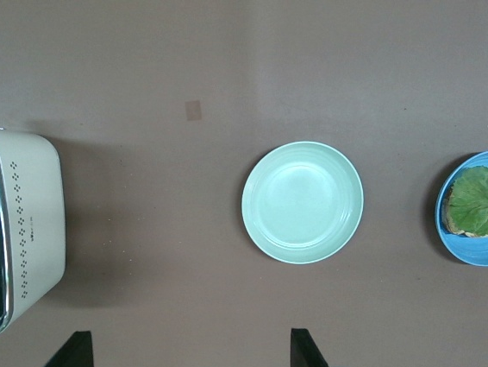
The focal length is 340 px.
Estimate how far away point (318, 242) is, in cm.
56.2
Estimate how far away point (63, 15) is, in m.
0.496
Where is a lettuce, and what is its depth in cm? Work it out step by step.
Position in the image: (466, 202)
Edge pixels: (465, 169), (465, 235)
Span in pixels = 235 - 169 = 66 px
Actual span ≈ 10.9 cm
Distance = focal length · actual span / span in pixels = 340 · 10.9 / 66 = 56.2 cm
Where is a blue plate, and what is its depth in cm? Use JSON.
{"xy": [469, 249], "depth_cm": 57.3}
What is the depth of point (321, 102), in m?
0.535
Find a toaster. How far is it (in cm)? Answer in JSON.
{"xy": [0, 203], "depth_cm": 36.0}
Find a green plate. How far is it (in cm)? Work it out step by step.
Position in the image: (303, 193)
Edge pixels: (242, 202), (363, 202)
Span in pixels = 363 - 242 = 121 px
Actual span ≈ 19.8 cm
Distance = focal length · actual span / span in pixels = 340 · 19.8 / 121 = 55.6 cm
